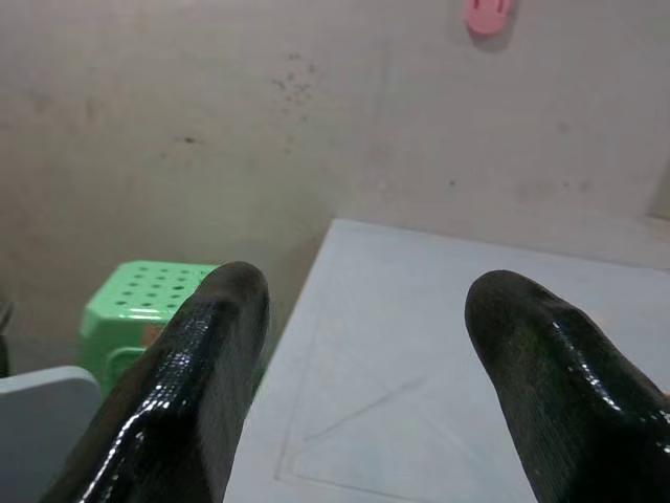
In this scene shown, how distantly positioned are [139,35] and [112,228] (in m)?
0.407

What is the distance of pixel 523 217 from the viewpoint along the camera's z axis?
2.965ft

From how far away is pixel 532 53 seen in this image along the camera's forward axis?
2.753 ft

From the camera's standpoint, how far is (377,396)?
30.3 centimetres

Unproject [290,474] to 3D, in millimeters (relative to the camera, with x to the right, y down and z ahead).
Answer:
(-28, 117, 223)

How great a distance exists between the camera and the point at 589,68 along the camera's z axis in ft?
2.760

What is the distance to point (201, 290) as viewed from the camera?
0.081m

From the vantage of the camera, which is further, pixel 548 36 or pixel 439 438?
pixel 548 36

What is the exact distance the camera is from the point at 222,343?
66mm

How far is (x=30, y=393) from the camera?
1.314 feet

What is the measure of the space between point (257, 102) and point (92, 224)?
1.495 ft

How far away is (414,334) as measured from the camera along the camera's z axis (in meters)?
0.415

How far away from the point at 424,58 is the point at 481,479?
799mm

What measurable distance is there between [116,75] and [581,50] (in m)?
0.935

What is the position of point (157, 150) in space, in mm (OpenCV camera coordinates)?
(-392, -216, 886)

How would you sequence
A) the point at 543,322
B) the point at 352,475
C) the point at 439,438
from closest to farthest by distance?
1. the point at 543,322
2. the point at 352,475
3. the point at 439,438

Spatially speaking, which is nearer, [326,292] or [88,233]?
[326,292]

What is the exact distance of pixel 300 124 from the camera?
0.872 metres

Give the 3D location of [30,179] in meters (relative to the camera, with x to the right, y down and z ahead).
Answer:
(-0.679, -0.159, 0.906)

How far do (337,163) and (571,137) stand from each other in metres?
0.482

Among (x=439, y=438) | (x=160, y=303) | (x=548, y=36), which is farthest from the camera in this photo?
(x=548, y=36)

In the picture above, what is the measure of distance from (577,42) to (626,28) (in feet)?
0.313

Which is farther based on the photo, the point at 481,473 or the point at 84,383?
the point at 84,383
